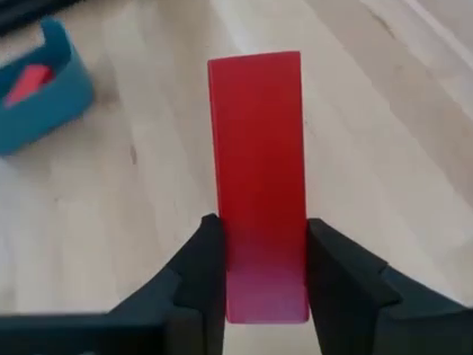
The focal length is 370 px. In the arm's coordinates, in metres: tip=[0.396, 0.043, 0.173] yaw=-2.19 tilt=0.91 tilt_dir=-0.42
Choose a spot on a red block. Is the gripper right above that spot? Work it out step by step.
Red block: pixel (257, 178)
Spot straight below the gripper: (260, 238)
Offset right in the image ≈ 0.002 m
Offset up in the image ≈ 0.009 m
Image right, in the arm's axes = (cos(yaw), sin(yaw)) = (cos(-2.19), sin(-2.19)) = (-0.580, -0.814)
Image up, in the arm's axes = (-sin(yaw), cos(yaw)) = (0.814, -0.580)
Move = offset right * image right + offset up * image up = 0.002 * (-0.580, -0.814) + 0.009 * (0.814, -0.580) = (0.006, -0.007) m
New position = tip + move = (0.396, 0.043) + (0.006, -0.007) = (0.402, 0.036) m
Distance to move = sqrt(0.006^2 + (-0.007)^2) = 0.009 m
Lined up (within 0.02 m)? 0.009 < 0.02, so yes
